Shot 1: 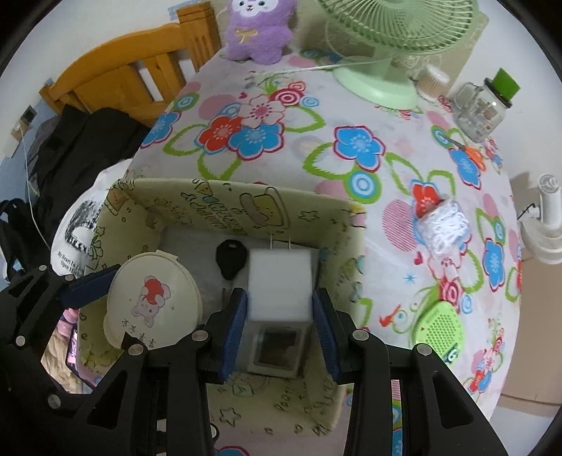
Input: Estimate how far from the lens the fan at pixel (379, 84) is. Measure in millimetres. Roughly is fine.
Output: The camera sees the fan at pixel (379, 84) at a depth of 276 millimetres.
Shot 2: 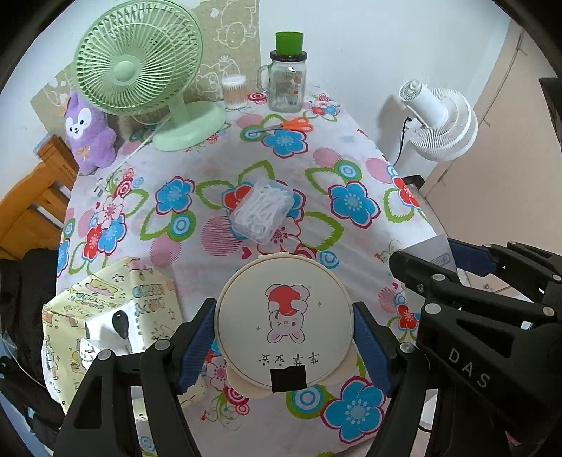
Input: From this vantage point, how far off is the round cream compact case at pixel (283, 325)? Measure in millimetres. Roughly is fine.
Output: The picture puts the round cream compact case at pixel (283, 325) at a depth of 104 millimetres.
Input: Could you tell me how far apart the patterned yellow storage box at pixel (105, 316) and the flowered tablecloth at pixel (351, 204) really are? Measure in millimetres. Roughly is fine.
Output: From the patterned yellow storage box at pixel (105, 316) to the flowered tablecloth at pixel (351, 204) it is 411 millimetres.
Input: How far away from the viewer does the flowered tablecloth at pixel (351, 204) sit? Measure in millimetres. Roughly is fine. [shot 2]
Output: The flowered tablecloth at pixel (351, 204) has a depth from the camera of 313 millimetres.
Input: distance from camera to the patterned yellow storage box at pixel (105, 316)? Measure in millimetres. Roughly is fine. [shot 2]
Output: The depth of the patterned yellow storage box at pixel (105, 316) is 224 millimetres.
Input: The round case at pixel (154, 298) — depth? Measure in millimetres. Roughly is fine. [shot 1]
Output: The distance between the lens and the round case at pixel (154, 298) is 118 millimetres.
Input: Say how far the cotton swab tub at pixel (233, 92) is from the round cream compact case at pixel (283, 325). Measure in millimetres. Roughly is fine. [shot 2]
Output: The actual distance between the cotton swab tub at pixel (233, 92) and the round cream compact case at pixel (283, 325) is close to 477 millimetres.
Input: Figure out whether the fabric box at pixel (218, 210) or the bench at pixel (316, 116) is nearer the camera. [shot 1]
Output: Looking at the bench at pixel (316, 116) and the fabric box at pixel (218, 210), what sits nearer the lens is the fabric box.
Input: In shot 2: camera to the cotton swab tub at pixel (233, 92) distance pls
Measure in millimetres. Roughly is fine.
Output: The picture puts the cotton swab tub at pixel (233, 92) at a depth of 376 millimetres.
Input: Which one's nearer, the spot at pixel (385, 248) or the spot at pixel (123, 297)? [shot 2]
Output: Between the spot at pixel (123, 297) and the spot at pixel (385, 248), the nearer to the camera turns out to be the spot at pixel (123, 297).
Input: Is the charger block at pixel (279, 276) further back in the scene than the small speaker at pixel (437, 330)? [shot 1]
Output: nope
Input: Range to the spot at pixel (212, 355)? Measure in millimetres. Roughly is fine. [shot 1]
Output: The estimated depth of the spot at pixel (212, 355) from the camera is 70 millimetres.
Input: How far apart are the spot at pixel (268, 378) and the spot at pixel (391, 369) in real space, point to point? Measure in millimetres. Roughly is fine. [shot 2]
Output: The 3D distance between the spot at pixel (268, 378) and the spot at pixel (391, 369) comes to 60 millimetres.
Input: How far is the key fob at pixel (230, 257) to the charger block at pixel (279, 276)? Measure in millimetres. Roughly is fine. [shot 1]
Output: The segment joining the key fob at pixel (230, 257) and the charger block at pixel (279, 276) has a length of 92 millimetres.
